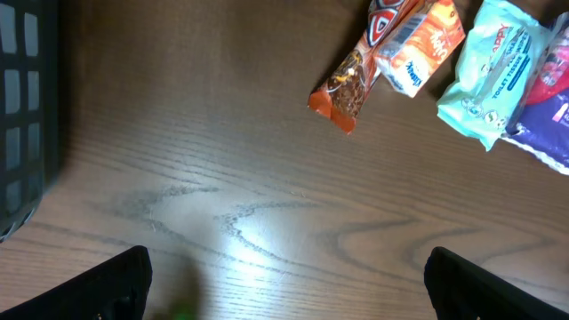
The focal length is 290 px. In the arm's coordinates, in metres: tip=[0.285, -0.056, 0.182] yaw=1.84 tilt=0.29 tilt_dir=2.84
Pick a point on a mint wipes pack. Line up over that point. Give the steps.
Mint wipes pack: at (508, 38)
Spot straight below the gripper: (254, 152)
Offset right in the image: about 0.218 m
Offset up in the image: about 0.106 m
Image right, in the arm's axes = (cos(yaw), sin(yaw)) = (cos(1.84), sin(1.84)) = (-0.266, 0.964)
Image up, in the arm's axes = (-sin(yaw), cos(yaw)) = (-0.964, -0.266)
Move = offset right * image right + offset up * image up = 0.218 * (-0.266, 0.964) + 0.106 * (-0.964, -0.266) = (-0.160, 0.182) m
Goal = tip + move = (0.285, -0.056) + (-0.160, 0.182) = (0.125, 0.126) m
Length of the move = sqrt((-0.160)^2 + 0.182^2) = 0.242 m
Lined up before moving (within 0.02 m)? 0.242 >= 0.02, so no
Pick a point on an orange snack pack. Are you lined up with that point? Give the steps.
Orange snack pack: at (418, 47)
Spot straight below the gripper: (254, 152)
Offset right in the image: about 0.132 m
Offset up in the image: about 0.095 m
Image right, in the arm's axes = (cos(yaw), sin(yaw)) = (cos(1.84), sin(1.84)) = (-0.266, 0.964)
Image up, in the arm's axes = (-sin(yaw), cos(yaw)) = (-0.964, -0.266)
Move = offset right * image right + offset up * image up = 0.132 * (-0.266, 0.964) + 0.095 * (-0.964, -0.266) = (-0.127, 0.102) m
Goal = tip + move = (0.285, -0.056) + (-0.127, 0.102) = (0.158, 0.046) m
Length of the move = sqrt((-0.127)^2 + 0.102^2) = 0.163 m
Lined up (within 0.02 m)? 0.163 >= 0.02, so no
